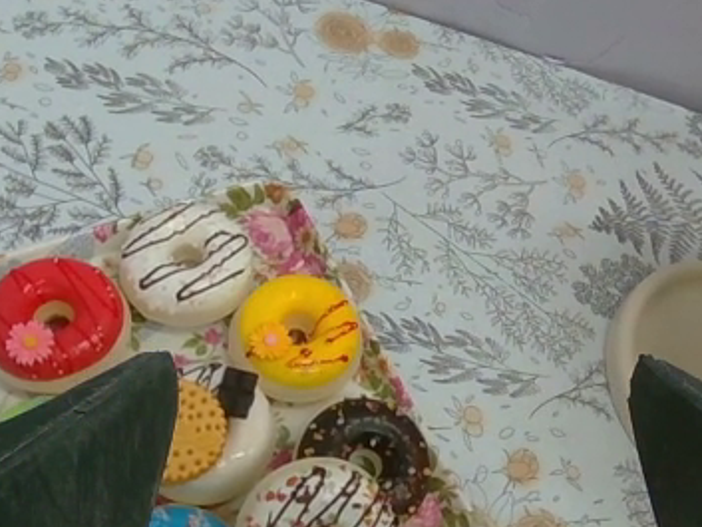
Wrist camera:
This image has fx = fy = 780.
If you stuck a marker halfway between the yellow donut near <297, 333> and the red donut near <50, 319>, which side of the marker would the red donut near <50, 319> be on, left or right? Answer: left
If this image were projected onto a thin translucent screen, which side of the yellow donut near <297, 333> would the red donut near <50, 319> seem to be on, right or left, to someone standing behind the screen? Answer: right
